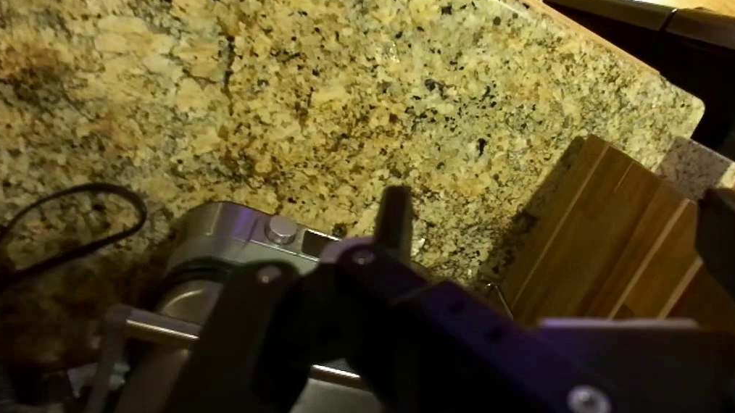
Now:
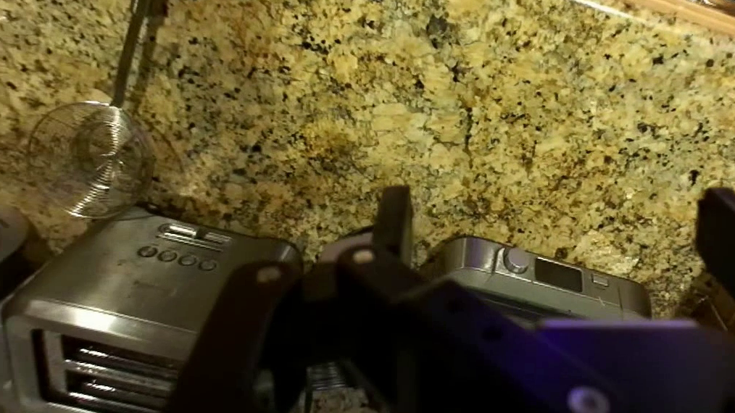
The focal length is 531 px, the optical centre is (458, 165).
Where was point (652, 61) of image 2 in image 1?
[441, 10]
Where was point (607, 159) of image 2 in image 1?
[393, 117]
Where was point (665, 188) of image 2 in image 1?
[452, 157]
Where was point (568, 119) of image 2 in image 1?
[350, 66]
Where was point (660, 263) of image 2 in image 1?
[447, 245]
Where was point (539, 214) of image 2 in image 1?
[314, 180]
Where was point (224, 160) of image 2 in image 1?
out of view
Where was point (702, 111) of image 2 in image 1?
[489, 74]
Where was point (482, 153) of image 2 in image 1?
[246, 97]
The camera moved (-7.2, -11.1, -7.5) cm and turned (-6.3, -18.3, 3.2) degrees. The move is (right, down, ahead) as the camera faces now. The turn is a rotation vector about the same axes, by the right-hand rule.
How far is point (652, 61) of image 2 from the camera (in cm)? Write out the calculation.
In image 1: (441, 10)
Lens distortion: small
Corrected for the turn = (441, 10) rotated by (6.3, 18.3, -3.2) degrees = (607, -68)
Shift in y = -68 - 61 = -129 px
Pixels from centre = -68 - 165 = -233 px
Depth = (focal length * move down - pixels from centre * move ahead) / shift = (531 * (-11.1) - (-233) * (-7.5)) / (-129) = (-5894.1 - 1747.5) / (-129) = -7641.6 / (-129) = 59.2 cm
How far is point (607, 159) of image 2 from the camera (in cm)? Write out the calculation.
In image 1: (393, 117)
Lens distortion: small
Corrected for the turn = (393, 117) rotated by (6.3, 18.3, -3.2) degrees = (560, 55)
Shift in y = 55 - 159 = -104 px
Pixels from centre = 55 - 165 = -110 px
Depth = (focal length * move down - pixels from centre * move ahead) / shift = (531 * (-11.1) - (-110) * (-7.5)) / (-104) = (-5894.1 - 825) / (-104) = -6719.1 / (-104) = 64.6 cm
